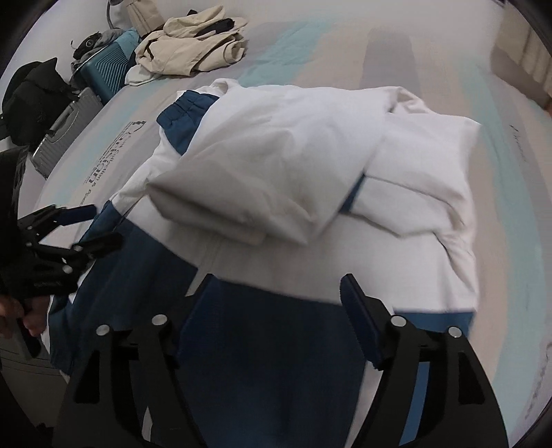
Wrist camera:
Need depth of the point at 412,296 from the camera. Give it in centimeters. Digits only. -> 15.5
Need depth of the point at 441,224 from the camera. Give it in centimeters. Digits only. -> 17.4
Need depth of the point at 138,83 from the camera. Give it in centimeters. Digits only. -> 52.8
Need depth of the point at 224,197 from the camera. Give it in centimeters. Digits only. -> 18.3
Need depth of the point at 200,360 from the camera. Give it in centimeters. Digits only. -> 15.7
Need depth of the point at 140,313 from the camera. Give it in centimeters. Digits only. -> 18.1
